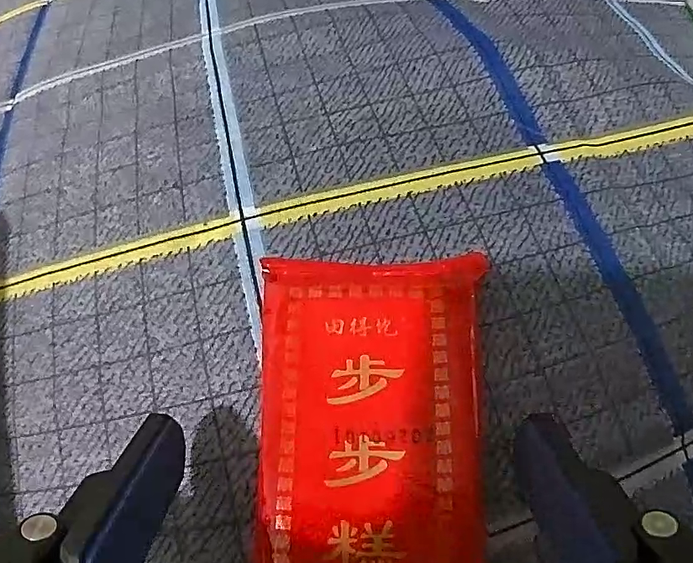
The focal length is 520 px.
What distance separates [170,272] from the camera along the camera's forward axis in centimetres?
15.2

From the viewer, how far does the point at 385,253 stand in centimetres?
15.2

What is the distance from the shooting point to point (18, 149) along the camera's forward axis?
18.4cm

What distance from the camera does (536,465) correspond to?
0.097m

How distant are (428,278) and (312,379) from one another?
0.040 meters

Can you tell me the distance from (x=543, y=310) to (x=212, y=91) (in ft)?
0.479

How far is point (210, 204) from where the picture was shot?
0.536 feet

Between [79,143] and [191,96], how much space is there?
5.0 cm

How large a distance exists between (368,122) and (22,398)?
0.484ft

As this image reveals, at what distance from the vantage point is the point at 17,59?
0.727ft

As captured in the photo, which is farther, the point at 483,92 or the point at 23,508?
the point at 483,92

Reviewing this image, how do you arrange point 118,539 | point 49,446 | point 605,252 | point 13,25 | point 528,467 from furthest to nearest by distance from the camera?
1. point 13,25
2. point 605,252
3. point 49,446
4. point 528,467
5. point 118,539

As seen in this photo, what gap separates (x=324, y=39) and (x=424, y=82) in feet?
0.164

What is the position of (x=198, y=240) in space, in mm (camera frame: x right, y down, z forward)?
(-46, -13, 157)

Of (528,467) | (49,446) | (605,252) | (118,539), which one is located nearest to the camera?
(118,539)

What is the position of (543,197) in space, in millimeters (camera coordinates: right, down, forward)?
(64, -27, 159)

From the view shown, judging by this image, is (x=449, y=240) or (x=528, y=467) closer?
(x=528, y=467)

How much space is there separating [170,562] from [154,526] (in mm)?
30

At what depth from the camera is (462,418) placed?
116 mm

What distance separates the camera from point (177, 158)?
0.571 ft

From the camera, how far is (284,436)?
11.4 cm

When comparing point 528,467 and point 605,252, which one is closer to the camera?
point 528,467

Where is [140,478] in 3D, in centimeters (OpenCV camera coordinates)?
(-3.9, 3.8, 8.8)
